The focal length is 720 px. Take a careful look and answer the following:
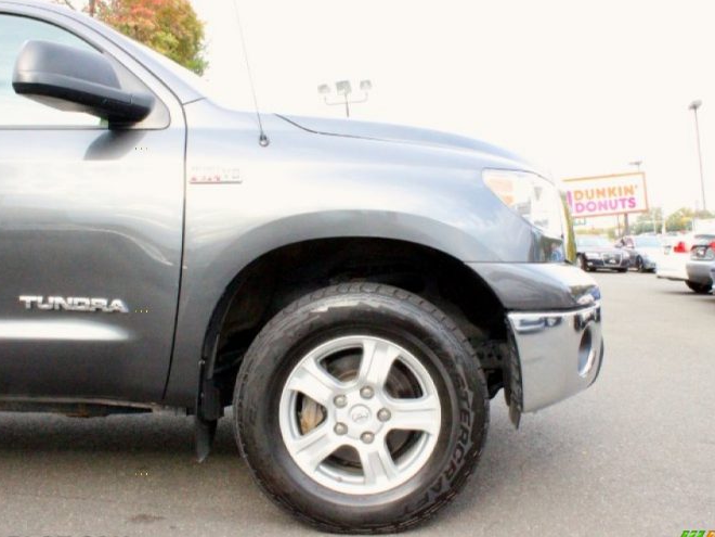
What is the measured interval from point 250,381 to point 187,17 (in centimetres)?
1557

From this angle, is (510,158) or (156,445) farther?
(156,445)

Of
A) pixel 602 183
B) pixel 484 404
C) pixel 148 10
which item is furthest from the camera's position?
pixel 602 183

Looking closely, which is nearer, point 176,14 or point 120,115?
point 120,115

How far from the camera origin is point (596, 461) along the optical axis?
318 cm

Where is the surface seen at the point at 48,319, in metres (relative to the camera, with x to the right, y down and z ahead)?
(-1.04, 0.17, 2.43)

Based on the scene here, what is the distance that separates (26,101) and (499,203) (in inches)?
68.4

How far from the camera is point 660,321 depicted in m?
8.25

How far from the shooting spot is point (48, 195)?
2404 millimetres

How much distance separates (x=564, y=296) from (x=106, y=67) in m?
1.73

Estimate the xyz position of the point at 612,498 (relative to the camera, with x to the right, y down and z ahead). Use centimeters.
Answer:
(96, 86, 275)

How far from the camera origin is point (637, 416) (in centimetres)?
394

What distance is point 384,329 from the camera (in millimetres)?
2401

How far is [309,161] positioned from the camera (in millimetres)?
2444

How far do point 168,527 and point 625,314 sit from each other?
26.0 ft

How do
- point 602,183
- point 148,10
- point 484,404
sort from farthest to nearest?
point 602,183
point 148,10
point 484,404

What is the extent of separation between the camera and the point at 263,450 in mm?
2385

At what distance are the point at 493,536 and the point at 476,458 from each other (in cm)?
27

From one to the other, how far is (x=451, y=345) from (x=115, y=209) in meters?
1.20

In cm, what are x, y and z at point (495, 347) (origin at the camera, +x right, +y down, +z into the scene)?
(53, 30, 280)

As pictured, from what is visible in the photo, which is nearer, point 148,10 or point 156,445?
point 156,445

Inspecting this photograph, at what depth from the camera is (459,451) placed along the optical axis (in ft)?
7.78

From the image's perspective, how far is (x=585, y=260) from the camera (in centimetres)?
2446
